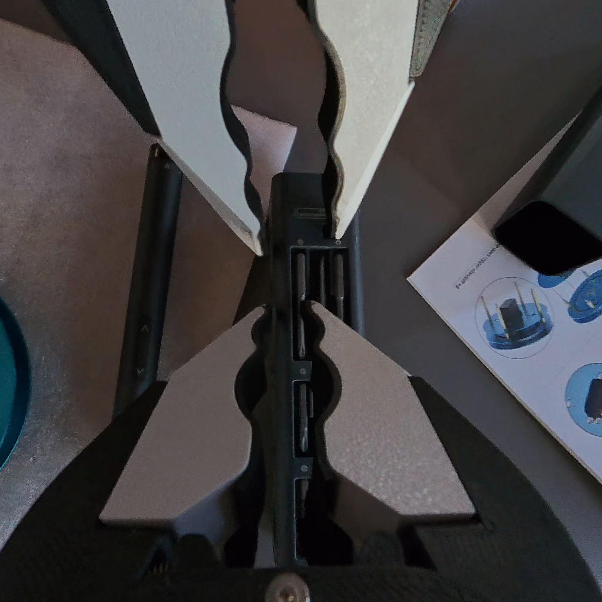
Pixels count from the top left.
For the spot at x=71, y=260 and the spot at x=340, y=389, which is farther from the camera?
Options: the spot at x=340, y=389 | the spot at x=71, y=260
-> the spot at x=71, y=260
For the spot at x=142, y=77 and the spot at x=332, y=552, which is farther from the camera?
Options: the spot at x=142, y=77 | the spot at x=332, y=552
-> the spot at x=332, y=552
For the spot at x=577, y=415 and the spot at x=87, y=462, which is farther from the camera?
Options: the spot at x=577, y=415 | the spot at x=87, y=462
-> the spot at x=577, y=415
